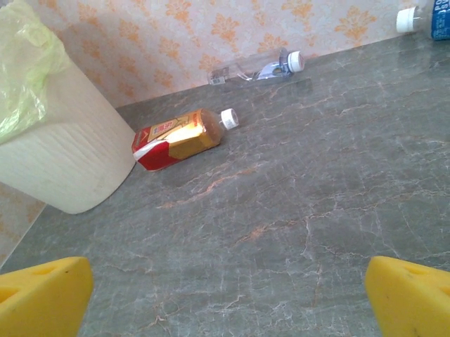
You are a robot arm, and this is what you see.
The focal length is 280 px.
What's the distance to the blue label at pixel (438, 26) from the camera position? 35.1 centimetres
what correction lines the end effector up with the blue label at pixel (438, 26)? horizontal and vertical 27.0 centimetres to the right / 8.1 centimetres up
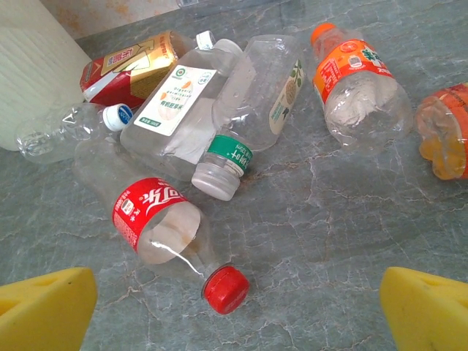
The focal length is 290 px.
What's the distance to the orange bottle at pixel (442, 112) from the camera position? 17.6 centimetres
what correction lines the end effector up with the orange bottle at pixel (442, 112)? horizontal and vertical 12.7 centimetres to the right / 2.9 centimetres up
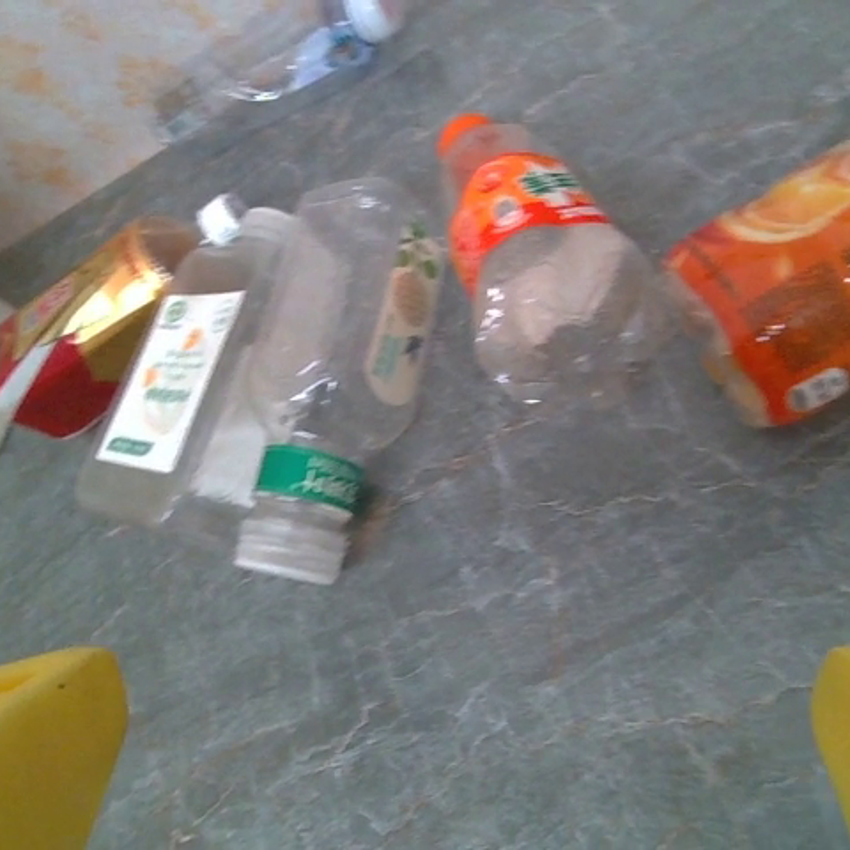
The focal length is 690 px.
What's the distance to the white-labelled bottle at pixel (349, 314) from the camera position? 26.8 centimetres
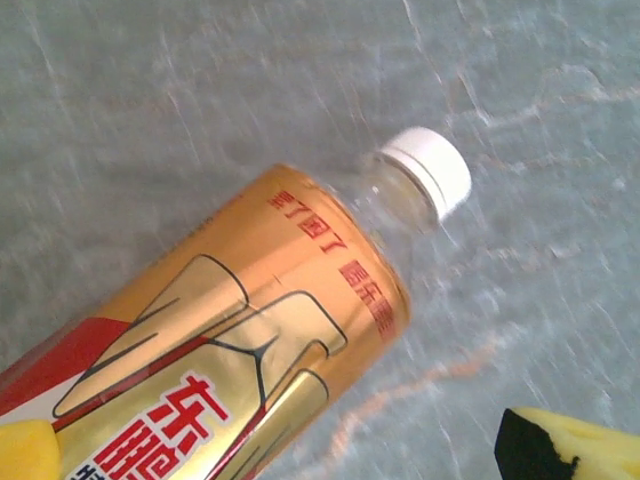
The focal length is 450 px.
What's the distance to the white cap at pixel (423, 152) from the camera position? 13.4 centimetres
